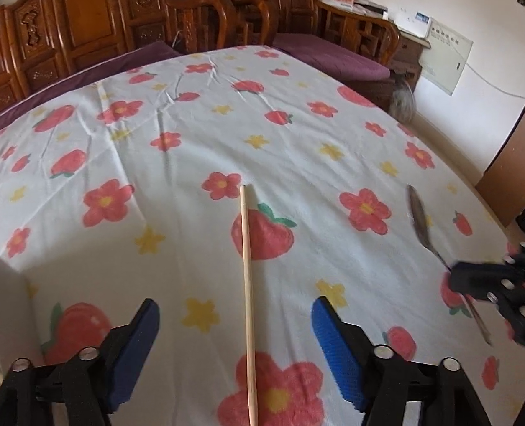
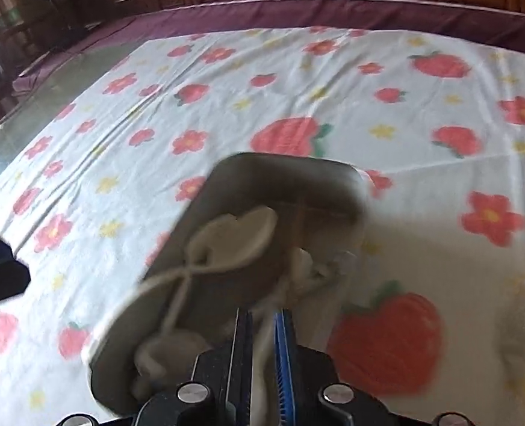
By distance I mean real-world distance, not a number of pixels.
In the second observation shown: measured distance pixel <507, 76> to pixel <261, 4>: 0.92 m
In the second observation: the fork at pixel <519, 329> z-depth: 0.20 m
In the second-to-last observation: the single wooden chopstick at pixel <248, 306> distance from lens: 0.16 m
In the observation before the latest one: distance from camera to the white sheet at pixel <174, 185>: 0.23 m
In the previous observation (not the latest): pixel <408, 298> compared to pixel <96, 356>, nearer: Pixel <96, 356>
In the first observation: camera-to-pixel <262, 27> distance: 0.58 m
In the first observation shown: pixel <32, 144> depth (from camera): 0.26 m
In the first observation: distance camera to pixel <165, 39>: 0.87 m
